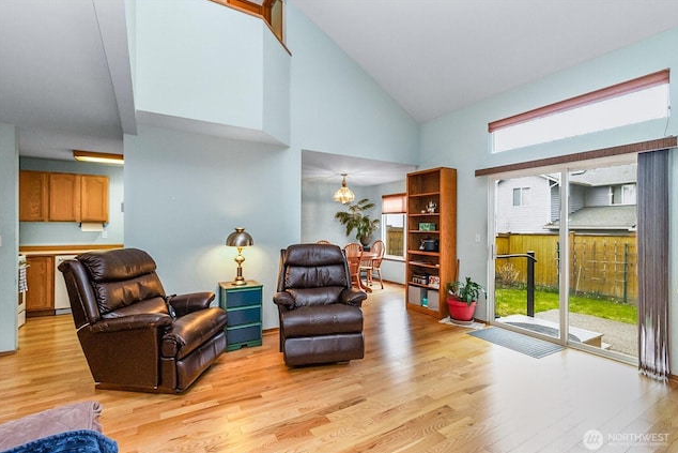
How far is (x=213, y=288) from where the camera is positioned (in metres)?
3.62

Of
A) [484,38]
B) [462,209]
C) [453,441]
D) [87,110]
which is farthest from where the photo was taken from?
[462,209]

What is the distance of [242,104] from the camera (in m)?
3.11

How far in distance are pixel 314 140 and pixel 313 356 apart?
2692 mm

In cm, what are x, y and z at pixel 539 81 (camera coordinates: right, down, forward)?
(234, -169, 358)

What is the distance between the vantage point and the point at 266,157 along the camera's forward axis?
152 inches

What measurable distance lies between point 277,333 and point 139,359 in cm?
167

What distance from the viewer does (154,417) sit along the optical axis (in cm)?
209

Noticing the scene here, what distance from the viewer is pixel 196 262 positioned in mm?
3541

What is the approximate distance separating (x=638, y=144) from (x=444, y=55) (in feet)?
7.27

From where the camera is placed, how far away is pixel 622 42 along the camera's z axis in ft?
9.45

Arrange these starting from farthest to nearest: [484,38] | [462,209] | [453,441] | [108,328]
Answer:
1. [462,209]
2. [484,38]
3. [108,328]
4. [453,441]

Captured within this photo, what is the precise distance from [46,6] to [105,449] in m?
2.09

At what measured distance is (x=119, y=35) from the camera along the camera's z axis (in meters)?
1.76

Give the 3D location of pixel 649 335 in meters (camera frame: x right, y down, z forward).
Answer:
(2.75, 0.97, 2.72)

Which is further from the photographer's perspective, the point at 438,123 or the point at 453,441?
the point at 438,123

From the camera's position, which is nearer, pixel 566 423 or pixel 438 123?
pixel 566 423

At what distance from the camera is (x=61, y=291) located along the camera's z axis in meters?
4.41

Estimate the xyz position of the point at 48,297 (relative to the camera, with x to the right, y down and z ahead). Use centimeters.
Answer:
(-410, 99, 433)

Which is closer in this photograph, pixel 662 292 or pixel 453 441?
pixel 453 441

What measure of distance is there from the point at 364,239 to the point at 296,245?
3.87 meters

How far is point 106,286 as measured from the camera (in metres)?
2.52

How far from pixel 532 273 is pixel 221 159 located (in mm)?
4035
